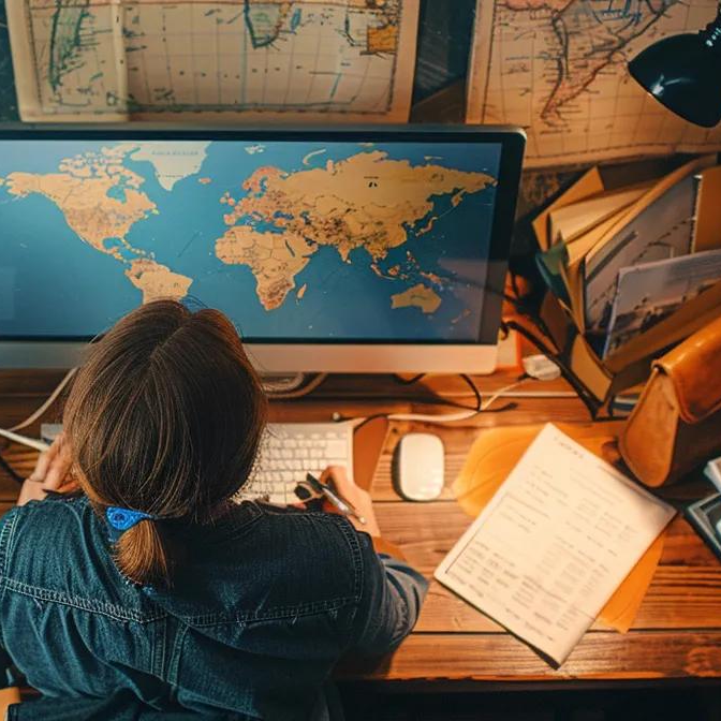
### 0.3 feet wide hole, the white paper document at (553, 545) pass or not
no

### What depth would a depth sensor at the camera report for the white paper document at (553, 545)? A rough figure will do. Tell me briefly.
The range from the camera to the white paper document at (553, 545) is 5 feet.

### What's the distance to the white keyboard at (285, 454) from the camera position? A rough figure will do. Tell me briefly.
In this image, the depth of the white keyboard at (285, 454) is roughly 6 feet.

